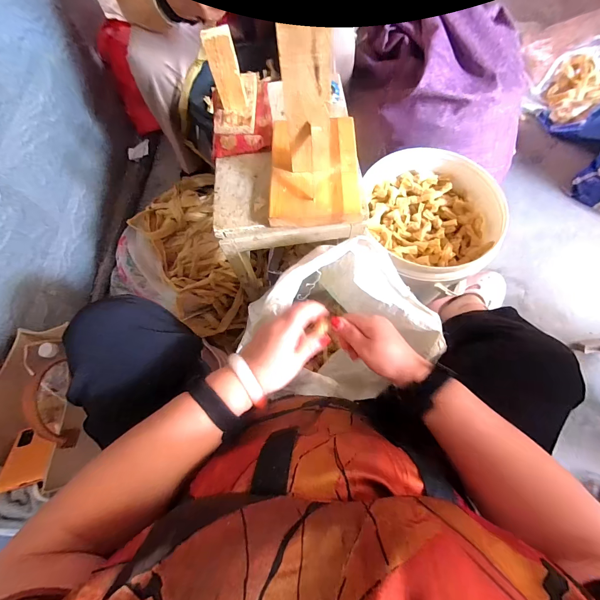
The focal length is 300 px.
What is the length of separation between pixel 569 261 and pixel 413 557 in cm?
106.6

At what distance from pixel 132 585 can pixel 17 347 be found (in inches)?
26.89

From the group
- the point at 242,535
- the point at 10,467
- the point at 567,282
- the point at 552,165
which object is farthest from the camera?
the point at 552,165

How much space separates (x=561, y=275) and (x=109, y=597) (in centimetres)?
116.1

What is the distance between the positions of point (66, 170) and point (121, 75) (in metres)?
0.520

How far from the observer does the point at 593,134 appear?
97.0cm

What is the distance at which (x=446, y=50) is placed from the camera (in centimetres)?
67.7

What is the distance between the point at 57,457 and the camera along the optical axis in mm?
570

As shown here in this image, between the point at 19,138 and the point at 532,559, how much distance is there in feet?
3.692

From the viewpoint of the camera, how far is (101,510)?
24.2cm

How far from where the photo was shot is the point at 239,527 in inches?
7.50

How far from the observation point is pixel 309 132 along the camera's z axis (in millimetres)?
411

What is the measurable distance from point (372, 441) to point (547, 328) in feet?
2.733

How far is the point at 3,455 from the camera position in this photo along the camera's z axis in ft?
1.943

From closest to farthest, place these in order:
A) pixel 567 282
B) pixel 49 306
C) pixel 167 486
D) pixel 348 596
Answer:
pixel 348 596 < pixel 167 486 < pixel 49 306 < pixel 567 282

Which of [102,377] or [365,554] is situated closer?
[365,554]

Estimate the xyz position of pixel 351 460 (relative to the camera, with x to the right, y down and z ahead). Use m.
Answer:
(0.046, 0.144, 0.268)

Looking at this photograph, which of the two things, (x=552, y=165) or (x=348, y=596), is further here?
(x=552, y=165)

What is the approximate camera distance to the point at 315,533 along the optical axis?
0.620 ft

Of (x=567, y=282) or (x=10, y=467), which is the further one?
(x=567, y=282)

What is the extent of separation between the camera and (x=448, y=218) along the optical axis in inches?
25.93

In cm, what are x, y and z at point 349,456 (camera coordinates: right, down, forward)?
(4.5, 14.2, 27.2)

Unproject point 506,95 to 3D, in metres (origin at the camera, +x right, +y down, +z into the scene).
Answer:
(0.480, -0.474, 0.692)
